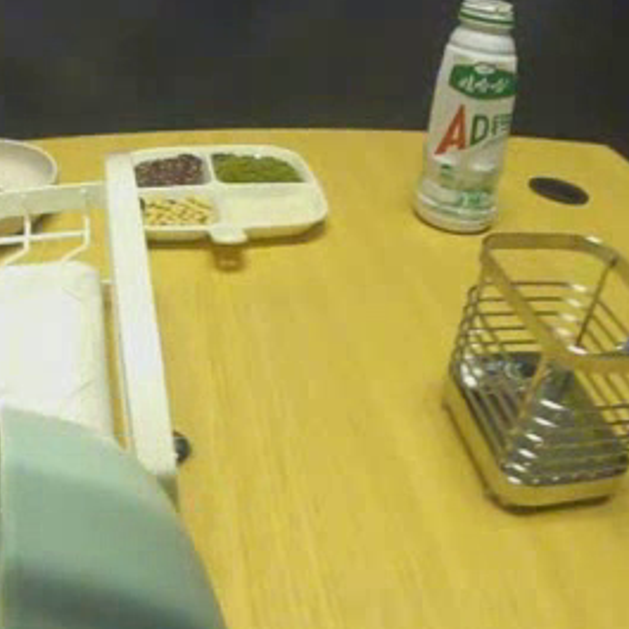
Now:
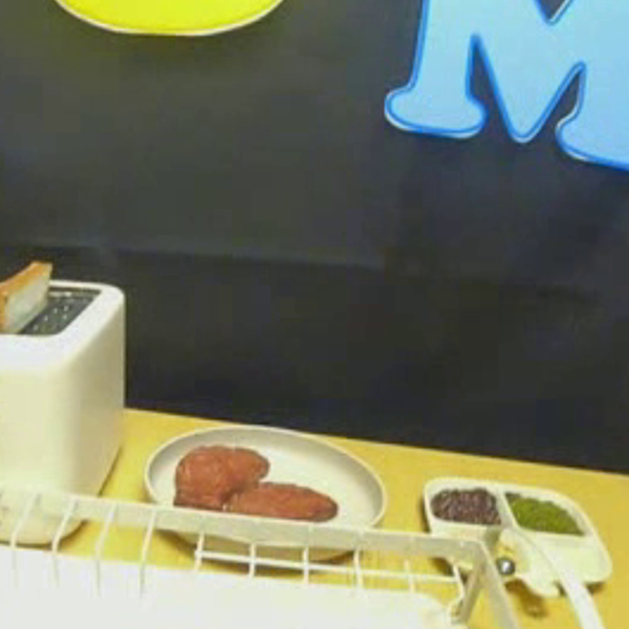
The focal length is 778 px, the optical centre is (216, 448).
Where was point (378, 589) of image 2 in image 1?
[20, 266]
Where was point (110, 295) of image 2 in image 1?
out of view
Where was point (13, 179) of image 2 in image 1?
out of view
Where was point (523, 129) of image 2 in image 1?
out of view
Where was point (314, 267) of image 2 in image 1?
out of view
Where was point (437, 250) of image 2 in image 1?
out of view
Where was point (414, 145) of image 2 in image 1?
out of view
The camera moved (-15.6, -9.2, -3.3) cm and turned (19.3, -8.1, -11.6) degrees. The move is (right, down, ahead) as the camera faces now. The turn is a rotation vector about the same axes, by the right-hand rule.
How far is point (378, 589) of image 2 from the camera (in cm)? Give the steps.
Match in image 1: (20, 266)
Lens distortion: too large to triangulate
Estimated depth ≈ 53.6 cm
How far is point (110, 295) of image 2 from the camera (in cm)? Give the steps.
Match in image 1: out of view, so can't triangulate
Estimated depth ≈ 66.1 cm
